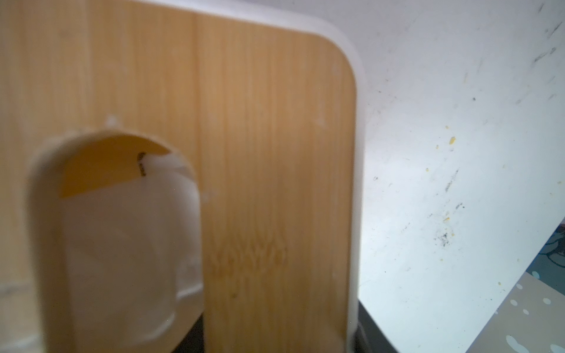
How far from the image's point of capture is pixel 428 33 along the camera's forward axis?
136mm

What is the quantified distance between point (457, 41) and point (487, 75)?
0.143 ft

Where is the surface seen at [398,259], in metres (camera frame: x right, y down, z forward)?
(0.122, 0.083, 0.209)

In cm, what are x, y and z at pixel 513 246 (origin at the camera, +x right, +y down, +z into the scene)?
(29.7, 8.5, 25.4)

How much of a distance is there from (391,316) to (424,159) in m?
0.19

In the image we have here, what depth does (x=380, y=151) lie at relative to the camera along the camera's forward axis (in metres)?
0.16

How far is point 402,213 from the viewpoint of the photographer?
0.19 metres

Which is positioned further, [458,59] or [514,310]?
[514,310]

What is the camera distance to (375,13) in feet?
0.41

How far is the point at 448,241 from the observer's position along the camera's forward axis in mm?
219

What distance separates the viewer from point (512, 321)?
0.33 m

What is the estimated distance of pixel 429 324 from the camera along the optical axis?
270 millimetres

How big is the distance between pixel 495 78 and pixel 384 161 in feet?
0.36

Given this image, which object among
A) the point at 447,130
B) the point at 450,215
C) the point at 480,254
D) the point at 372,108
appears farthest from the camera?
the point at 480,254

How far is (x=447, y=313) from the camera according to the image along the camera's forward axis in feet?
0.89

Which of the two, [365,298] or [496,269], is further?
[496,269]

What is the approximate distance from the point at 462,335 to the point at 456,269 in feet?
0.51

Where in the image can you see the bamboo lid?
(268, 152)
